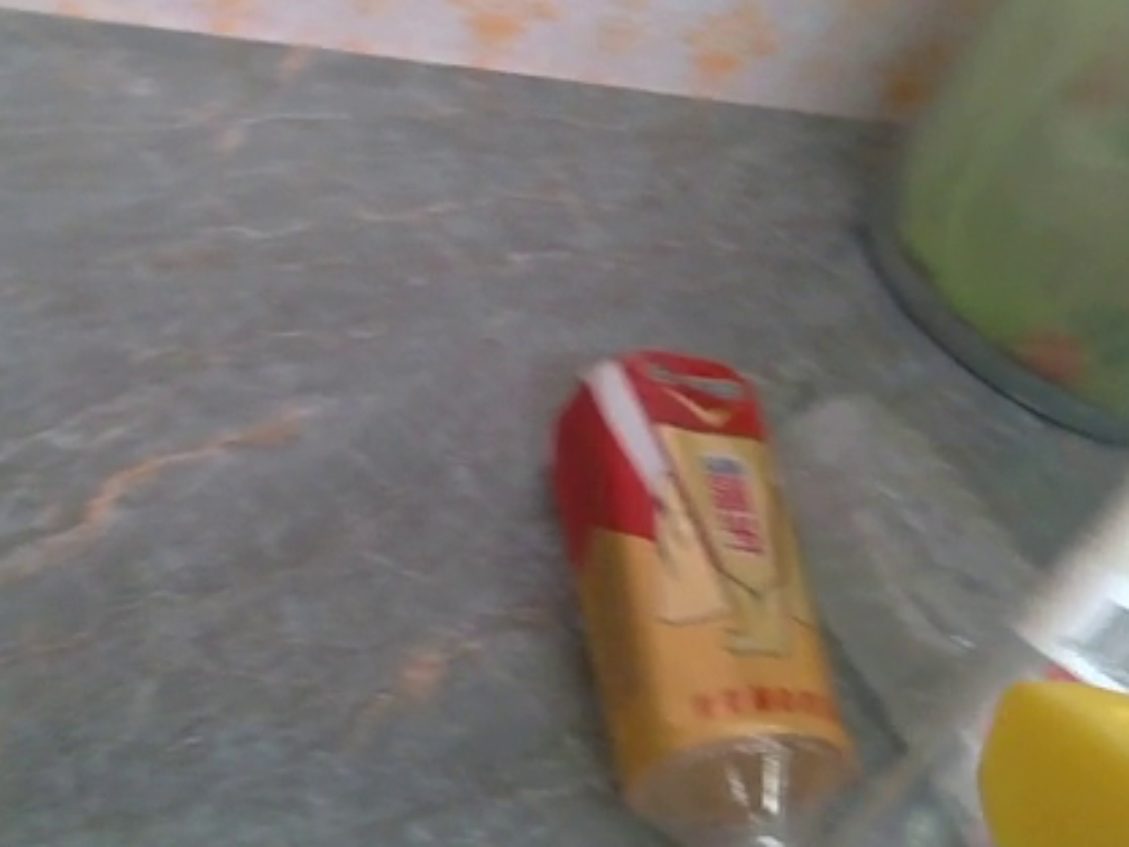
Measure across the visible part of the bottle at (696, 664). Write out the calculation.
Actual size ≈ 6.6 cm
Opposite edges: (598, 691), (818, 632)
Apparent size = √((818 - 598)² + (691 - 632)²) = 228 px
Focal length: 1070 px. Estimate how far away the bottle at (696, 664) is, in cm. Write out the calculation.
Depth = focal length · actual size / apparent size = 1070 · 6.6 / 228 = 31.0 cm
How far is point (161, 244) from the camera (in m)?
0.421
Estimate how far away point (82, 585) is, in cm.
31.6
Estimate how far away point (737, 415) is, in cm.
35.7
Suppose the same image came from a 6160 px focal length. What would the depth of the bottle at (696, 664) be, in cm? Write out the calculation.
Depth = focal length · actual size / apparent size = 6160 · 6.6 / 228 = 178.3 cm
